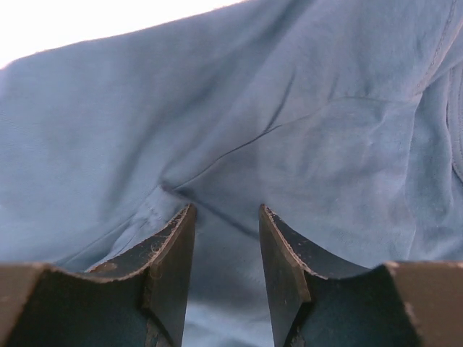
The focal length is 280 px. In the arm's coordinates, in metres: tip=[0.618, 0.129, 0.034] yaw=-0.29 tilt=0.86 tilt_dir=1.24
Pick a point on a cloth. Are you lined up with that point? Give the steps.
Cloth: at (314, 110)
Going straight down, the gripper lands at: (225, 211)
Error right in the image ≈ 0.050 m
Error up in the image ≈ 0.057 m
Image right, in the arm's axes = (cos(yaw), sin(yaw)) = (cos(-0.29), sin(-0.29)) = (0.958, -0.286)
Image up, in the arm's axes = (-sin(yaw), cos(yaw)) = (0.286, 0.958)
Move = error right × image right + error up × image up = 0.050 × (0.958, -0.286) + 0.057 × (0.286, 0.958) = (0.064, 0.040) m
New position = tip + move = (0.618, 0.129) + (0.064, 0.040) = (0.682, 0.169) m
Length of the move = √(0.064² + 0.040²) = 0.075 m
Lined up (within 0.02 m)? 0.075 ≥ 0.02, so no
